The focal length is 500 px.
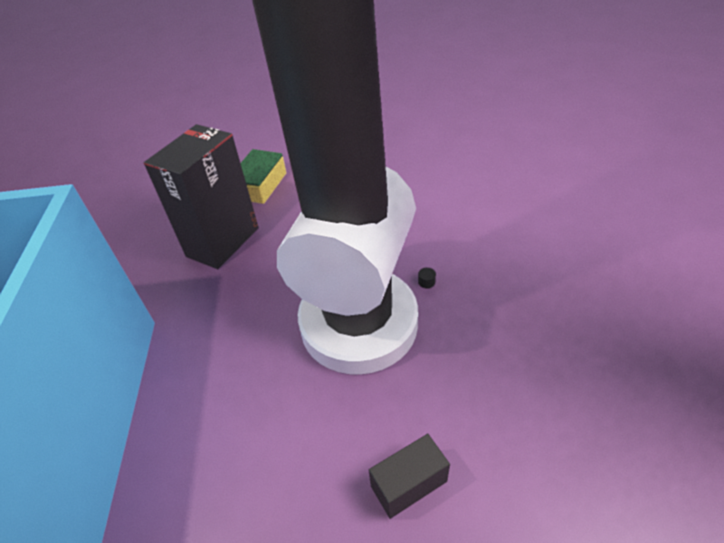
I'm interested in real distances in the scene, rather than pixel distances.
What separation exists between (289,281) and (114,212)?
1.535 feet

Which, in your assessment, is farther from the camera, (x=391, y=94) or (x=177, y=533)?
(x=391, y=94)

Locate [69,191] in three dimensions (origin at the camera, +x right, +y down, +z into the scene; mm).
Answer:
(-281, -77, 475)

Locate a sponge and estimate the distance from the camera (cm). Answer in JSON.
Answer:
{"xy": [262, 173], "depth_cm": 78.8}

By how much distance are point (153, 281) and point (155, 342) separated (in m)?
0.112

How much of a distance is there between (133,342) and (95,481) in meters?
0.160

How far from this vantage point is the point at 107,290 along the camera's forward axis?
52.7cm

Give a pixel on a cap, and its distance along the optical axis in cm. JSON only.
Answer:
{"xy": [426, 278], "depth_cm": 64.3}

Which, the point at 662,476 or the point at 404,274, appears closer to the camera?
the point at 662,476

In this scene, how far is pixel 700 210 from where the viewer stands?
2.379ft

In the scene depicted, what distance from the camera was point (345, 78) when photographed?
1.154 feet

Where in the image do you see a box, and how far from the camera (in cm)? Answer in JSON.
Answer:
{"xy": [204, 194], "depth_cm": 62.9}

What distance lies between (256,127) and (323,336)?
561 millimetres

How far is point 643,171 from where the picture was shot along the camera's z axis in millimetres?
797

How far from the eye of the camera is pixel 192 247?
0.693m

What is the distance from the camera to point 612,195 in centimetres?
76.1

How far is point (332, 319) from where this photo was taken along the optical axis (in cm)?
55.8

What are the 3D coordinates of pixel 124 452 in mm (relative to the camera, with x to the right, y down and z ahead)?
(-250, 191, 522)

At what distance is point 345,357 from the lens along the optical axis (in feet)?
1.796

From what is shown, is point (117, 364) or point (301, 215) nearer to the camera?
point (301, 215)
